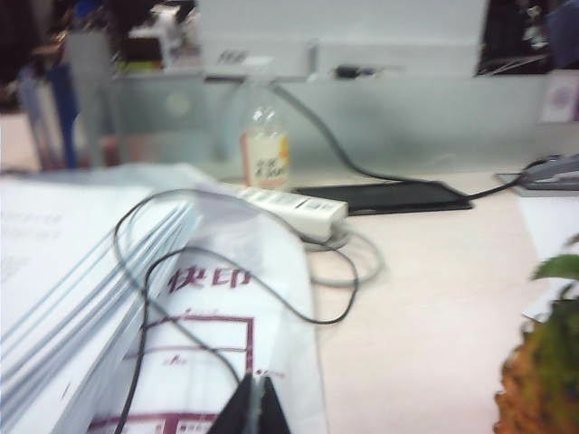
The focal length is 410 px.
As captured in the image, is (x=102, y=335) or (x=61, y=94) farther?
(x=61, y=94)

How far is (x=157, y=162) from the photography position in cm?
65.4

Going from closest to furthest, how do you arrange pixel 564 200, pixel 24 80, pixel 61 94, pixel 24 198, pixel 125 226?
1. pixel 125 226
2. pixel 24 198
3. pixel 61 94
4. pixel 24 80
5. pixel 564 200

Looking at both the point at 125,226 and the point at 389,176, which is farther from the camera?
the point at 389,176

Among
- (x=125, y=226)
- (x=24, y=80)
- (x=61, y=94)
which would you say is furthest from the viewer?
(x=24, y=80)

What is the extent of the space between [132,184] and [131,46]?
1.535 ft

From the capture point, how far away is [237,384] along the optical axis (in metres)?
0.277

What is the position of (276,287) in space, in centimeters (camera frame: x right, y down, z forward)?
(-1.9, 6.4, 37.7)

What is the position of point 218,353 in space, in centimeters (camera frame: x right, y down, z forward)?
(-5.7, 9.9, 30.0)

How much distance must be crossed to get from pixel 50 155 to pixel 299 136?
1.170 feet

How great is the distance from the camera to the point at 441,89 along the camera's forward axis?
0.675 m

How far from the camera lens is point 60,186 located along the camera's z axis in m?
0.439

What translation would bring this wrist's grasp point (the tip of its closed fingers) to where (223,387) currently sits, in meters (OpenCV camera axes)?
(-0.040, 0.075, 0.181)

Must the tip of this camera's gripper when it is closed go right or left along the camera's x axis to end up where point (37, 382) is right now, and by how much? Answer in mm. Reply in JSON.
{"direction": "left", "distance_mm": 134}

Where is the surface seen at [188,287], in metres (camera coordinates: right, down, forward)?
(-0.096, 0.062, 0.363)

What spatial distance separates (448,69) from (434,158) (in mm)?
195

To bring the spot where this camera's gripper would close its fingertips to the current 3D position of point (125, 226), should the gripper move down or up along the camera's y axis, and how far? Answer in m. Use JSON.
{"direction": "up", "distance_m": 0.031}

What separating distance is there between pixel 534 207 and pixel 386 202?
0.214m

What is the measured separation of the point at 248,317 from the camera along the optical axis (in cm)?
33.8

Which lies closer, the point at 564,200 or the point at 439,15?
the point at 564,200

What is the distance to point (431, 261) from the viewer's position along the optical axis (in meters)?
0.470

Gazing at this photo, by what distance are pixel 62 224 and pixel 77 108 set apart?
161 millimetres

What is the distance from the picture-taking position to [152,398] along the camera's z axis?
264 mm

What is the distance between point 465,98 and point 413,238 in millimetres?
309

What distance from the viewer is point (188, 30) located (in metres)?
0.853

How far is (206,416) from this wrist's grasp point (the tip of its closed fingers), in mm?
187

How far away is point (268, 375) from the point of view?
0.956 ft
